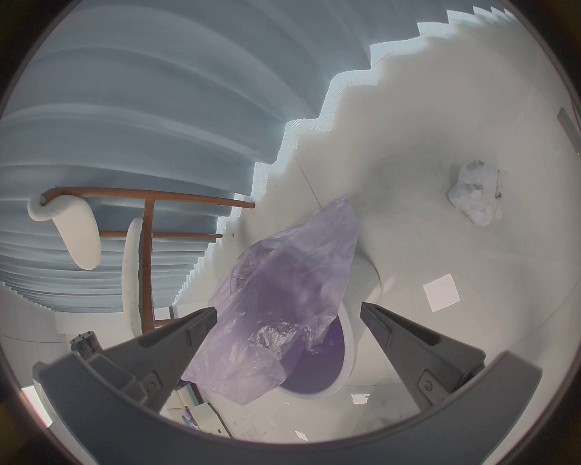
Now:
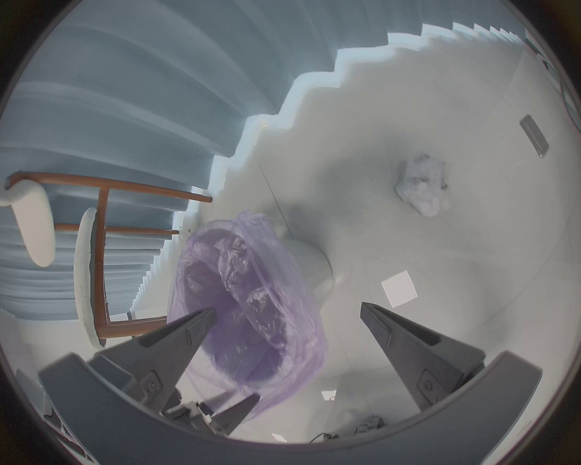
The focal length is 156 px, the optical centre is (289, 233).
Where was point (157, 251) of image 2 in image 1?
[201, 252]
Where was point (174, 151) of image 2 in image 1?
[216, 160]
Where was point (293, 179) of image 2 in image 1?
[338, 185]
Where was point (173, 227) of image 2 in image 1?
[217, 231]
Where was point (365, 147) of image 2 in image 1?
[413, 149]
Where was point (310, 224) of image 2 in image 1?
[358, 232]
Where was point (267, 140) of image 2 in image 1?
[307, 144]
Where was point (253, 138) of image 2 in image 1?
[293, 142]
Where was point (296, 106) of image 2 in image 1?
[334, 106]
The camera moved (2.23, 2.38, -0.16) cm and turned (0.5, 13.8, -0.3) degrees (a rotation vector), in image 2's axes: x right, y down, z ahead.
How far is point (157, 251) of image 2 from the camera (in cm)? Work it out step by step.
Same point in image 1: (201, 252)
Lens distortion: too large to triangulate
Depth by eye ≈ 78.5 cm
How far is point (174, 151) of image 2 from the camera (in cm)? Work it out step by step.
Same point in image 1: (216, 160)
Lens distortion: too large to triangulate
Depth by eye ≈ 41.5 cm
